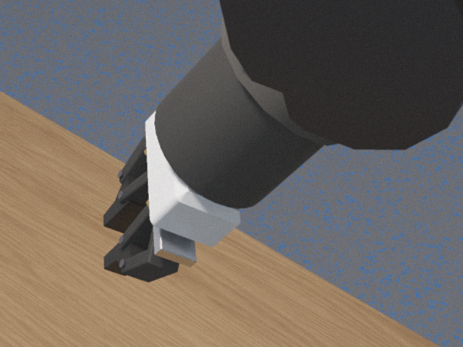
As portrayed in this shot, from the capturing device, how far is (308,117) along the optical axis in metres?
0.38

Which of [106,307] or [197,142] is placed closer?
[197,142]

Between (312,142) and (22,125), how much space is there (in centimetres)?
68.6

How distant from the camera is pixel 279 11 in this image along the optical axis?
354 millimetres

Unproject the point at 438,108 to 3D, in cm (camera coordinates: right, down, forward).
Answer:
(7.7, -2.4, 34.2)

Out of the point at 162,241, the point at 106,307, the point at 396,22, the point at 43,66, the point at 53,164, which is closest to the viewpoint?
the point at 396,22

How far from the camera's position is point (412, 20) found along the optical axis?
32.4cm

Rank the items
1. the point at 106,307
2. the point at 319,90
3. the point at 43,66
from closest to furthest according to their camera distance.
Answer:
the point at 319,90 → the point at 106,307 → the point at 43,66

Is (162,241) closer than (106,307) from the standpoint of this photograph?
Yes

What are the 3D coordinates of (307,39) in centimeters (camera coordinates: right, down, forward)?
(2.9, -5.2, 35.5)

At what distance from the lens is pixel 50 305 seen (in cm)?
85.8

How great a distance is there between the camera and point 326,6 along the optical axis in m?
0.34

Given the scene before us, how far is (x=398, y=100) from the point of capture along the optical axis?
350 millimetres

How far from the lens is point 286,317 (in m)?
0.84

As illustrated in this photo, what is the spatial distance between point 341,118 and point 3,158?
692mm

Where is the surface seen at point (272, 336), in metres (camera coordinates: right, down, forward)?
(0.037, 0.146, 0.829)

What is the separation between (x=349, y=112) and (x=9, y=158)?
694mm

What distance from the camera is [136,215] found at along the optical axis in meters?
0.51

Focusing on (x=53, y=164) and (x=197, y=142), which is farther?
(x=53, y=164)

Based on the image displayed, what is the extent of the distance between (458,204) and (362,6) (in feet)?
5.81

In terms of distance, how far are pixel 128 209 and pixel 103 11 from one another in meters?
2.17

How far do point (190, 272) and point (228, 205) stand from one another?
45.7 centimetres

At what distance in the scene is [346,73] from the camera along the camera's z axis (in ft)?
1.17
